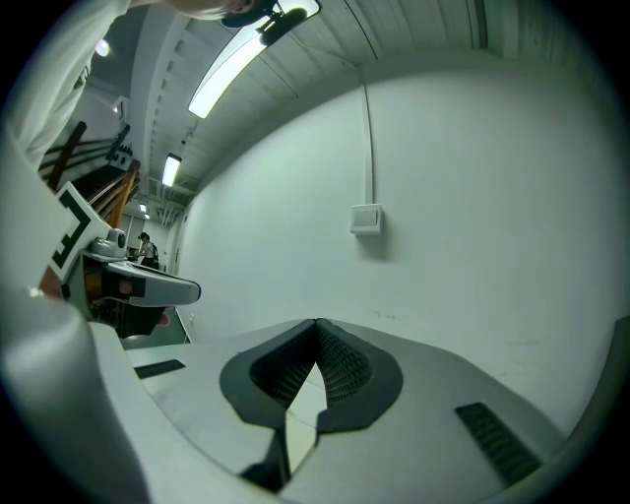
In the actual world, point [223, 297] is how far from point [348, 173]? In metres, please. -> They're about 1.018m apart.
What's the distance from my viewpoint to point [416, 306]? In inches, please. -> The camera is 13.1in from point [416, 306].
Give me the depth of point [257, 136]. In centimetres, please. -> The depth is 113.1cm.
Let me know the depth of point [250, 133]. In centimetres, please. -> Roughly 128.5cm from the viewpoint.
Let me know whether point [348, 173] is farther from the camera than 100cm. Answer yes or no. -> No
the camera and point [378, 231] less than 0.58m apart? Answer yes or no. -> Yes
